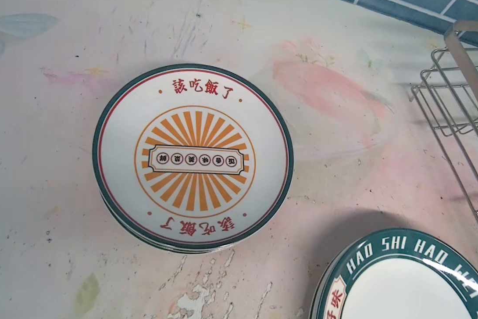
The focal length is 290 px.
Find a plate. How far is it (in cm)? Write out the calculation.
Position in the image: (192, 152)
Edge pixels: (99, 187), (286, 127)
Apparent size = √((286 - 99)² + (187 - 127)²) = 196 px
Physical size ≈ 17.9 cm
Distance from the camera = focal length · physical size / apparent size = 290 · 17.9 / 196 = 26.5 cm
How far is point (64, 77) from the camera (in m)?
0.316
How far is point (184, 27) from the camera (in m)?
0.385
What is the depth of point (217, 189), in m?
0.277
